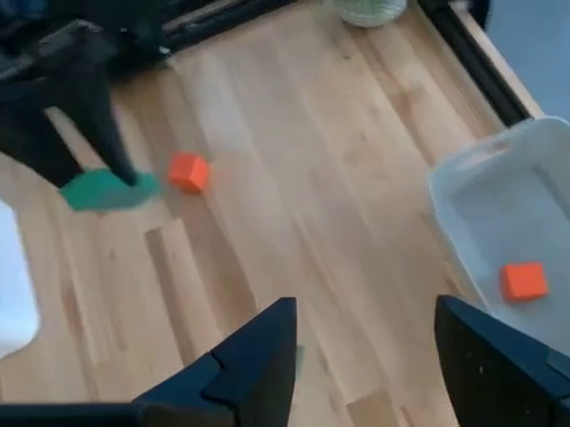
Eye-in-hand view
Q1. Moving the orange block at (524, 280) away from the photo's centre by pushing: which side is the pusher on, right or left?
A1. left

Q2. Want the tray at (560, 239) closer to the image centre? Push it from which side, right or left?
A2. right

